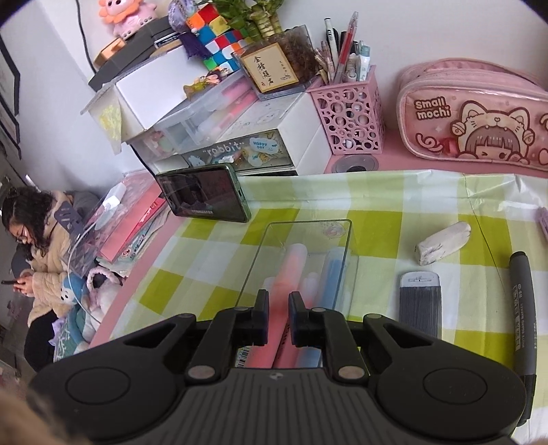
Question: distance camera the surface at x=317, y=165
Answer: 28.7 cm

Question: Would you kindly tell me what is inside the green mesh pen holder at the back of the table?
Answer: The mesh holder is pink, not green; it holds pens and similar items.

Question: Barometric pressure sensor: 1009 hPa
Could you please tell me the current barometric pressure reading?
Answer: 1009 hPa

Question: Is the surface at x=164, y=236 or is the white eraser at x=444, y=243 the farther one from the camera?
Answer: the surface at x=164, y=236

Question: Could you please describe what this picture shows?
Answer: A black gripper reaches over a table with a yellow and white checked cloth, where a clear container of pink and pale items sits among stationery, a phone-like black object, boxes and a pink pouch.

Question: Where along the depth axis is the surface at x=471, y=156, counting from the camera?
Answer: 20.3 cm

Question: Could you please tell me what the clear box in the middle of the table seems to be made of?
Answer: Transparent plastic

